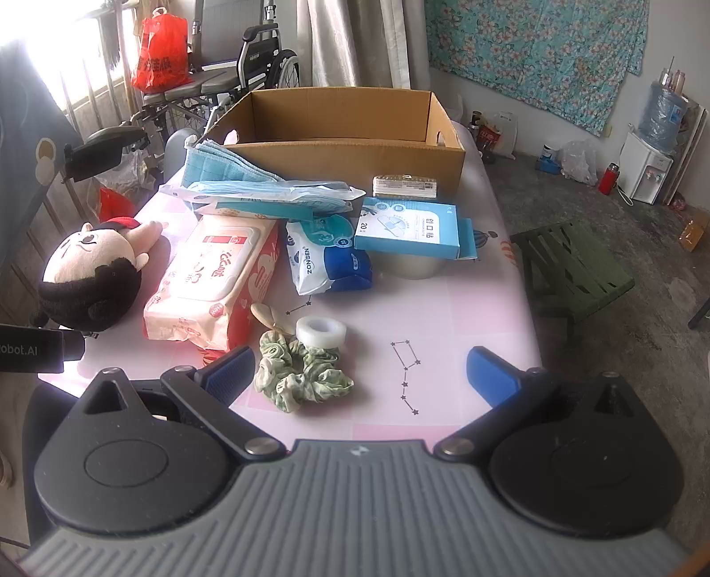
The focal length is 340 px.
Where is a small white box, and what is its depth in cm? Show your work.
Pixel: (405, 187)
Opposite edges: (373, 184), (436, 189)
Apparent size = sqrt((436 - 373)^2 + (189 - 184)^2) = 63 px
Actual size: about 7.6 cm
Depth = focal length * actual size / apparent size = 340 * 7.6 / 63 = 41.0 cm
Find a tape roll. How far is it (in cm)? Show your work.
Pixel: (321, 331)
Opposite edges: (295, 330), (345, 336)
Apparent size = sqrt((345 - 295)^2 + (336 - 330)^2) = 50 px
Actual size: about 4.9 cm
Depth = focal length * actual size / apparent size = 340 * 4.9 / 50 = 33.3 cm
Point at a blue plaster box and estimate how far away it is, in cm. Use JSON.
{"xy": [408, 229], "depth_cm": 35.7}
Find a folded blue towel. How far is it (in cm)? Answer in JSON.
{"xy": [222, 167], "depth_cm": 40.1}
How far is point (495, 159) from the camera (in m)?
1.64
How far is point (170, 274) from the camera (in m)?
0.34
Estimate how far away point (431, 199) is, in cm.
38.9
